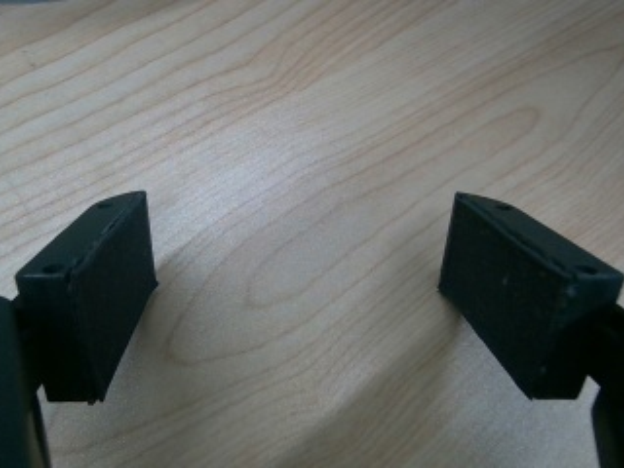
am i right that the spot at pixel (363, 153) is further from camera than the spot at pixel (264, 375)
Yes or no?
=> yes
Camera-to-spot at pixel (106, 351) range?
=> Its depth is about 71 mm.
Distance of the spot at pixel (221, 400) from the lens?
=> 91 mm or so.
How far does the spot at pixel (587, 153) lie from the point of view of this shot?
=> It's roughly 131 mm from the lens.
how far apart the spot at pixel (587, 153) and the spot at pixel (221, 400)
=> Best guess: 124 mm.
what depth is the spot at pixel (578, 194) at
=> Roughly 124 mm from the viewpoint.
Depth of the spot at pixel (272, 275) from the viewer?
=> Somewhere near 104 mm.
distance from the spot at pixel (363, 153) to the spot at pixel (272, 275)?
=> It comes to 45 mm.
